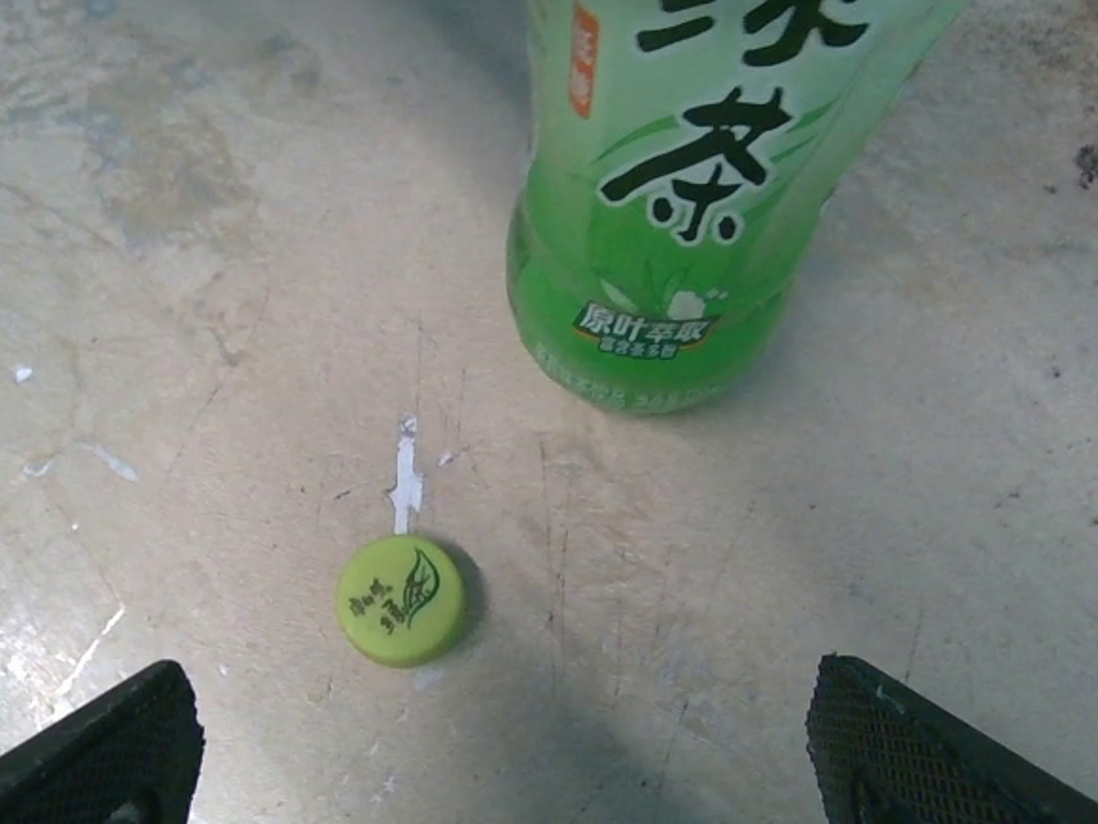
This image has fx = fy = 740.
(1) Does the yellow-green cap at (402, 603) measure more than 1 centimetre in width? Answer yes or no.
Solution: yes
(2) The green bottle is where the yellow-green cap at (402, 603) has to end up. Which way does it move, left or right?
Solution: right
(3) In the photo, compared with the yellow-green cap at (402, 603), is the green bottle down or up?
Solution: up
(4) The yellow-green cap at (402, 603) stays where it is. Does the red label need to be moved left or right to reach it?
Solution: left
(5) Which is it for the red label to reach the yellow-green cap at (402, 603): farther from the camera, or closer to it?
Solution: farther
